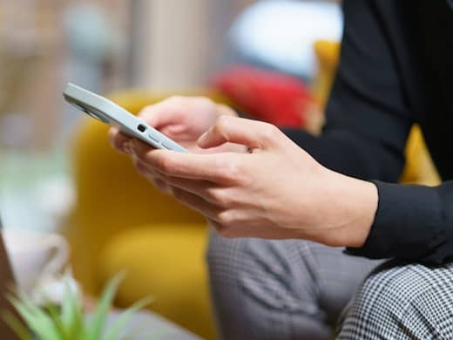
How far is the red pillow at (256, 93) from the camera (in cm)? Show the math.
Edge pixels: (215, 78), (309, 108)
Physical size ~ 16.7 cm
Size in the image = sqrt((309 - 215)**2 + (108 - 78)**2) = 99 px
Focal length ~ 1600 px
Distance from the camera = focal length * physical size / size in the image = 1600 * 16.7 / 99 = 269.9 cm
